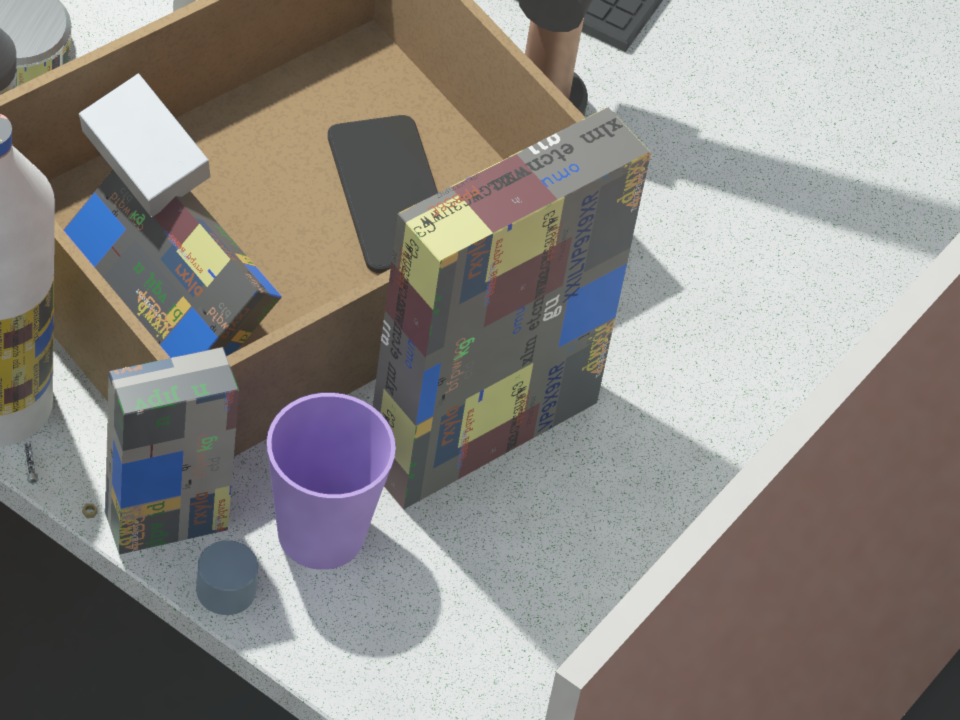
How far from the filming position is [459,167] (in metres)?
2.836

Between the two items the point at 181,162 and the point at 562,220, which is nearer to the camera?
the point at 562,220

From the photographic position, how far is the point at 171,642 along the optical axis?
10.933 feet

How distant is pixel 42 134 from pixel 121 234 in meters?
0.109

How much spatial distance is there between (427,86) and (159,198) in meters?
0.314

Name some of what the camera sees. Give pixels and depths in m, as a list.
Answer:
- box (173, 269): 2.667 m
- cylinder (227, 577): 2.549 m

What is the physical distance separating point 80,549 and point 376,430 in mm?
239

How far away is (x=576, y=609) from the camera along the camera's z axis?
2.603 m

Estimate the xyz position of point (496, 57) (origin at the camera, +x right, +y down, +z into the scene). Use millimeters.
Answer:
(13, -234, 2778)

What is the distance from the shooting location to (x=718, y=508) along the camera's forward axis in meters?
2.352

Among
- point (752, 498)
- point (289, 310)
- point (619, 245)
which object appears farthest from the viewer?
point (289, 310)

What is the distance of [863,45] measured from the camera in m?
2.961

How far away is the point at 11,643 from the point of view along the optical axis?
10.875 feet

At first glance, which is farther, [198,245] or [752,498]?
[198,245]

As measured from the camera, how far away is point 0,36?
269.8 cm

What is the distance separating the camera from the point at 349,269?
276.4 centimetres

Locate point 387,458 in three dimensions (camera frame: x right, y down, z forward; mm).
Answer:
(-66, 70, 2544)

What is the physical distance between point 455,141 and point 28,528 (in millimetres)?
754
